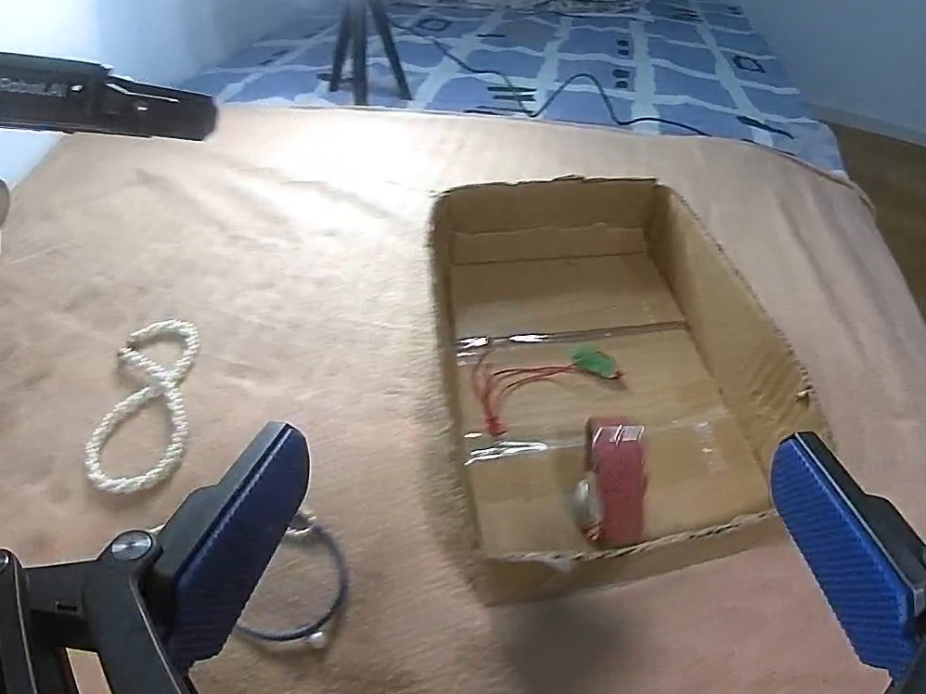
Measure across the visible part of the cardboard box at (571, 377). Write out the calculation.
Physical size: about 18.9 cm
Endpoints: (449, 401), (784, 338)
Size in the image = sqrt((784 - 449)^2 + (401 - 338)^2) = 341 px
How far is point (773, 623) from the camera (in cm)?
22.0
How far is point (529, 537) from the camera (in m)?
0.253
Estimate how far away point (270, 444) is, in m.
0.095
